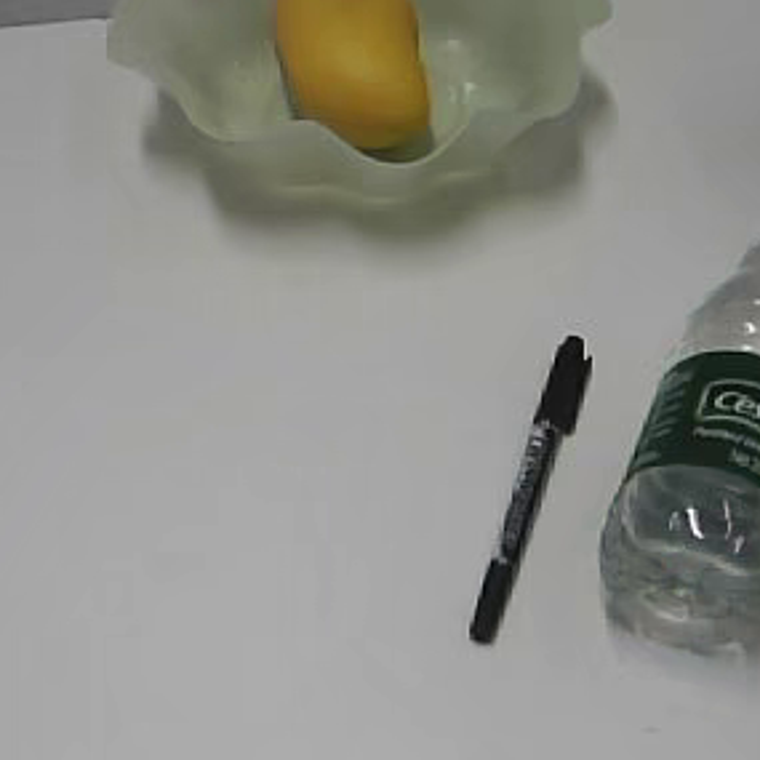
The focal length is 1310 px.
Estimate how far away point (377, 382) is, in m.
0.496
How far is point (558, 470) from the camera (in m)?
0.467
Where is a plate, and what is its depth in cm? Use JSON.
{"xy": [502, 65], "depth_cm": 61.7}
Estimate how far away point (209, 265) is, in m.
0.540
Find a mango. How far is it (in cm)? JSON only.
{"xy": [350, 46], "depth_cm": 55.2}
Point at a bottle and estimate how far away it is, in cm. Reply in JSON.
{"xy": [726, 468], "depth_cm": 39.1}
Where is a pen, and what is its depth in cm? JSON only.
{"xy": [529, 484], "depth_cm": 45.1}
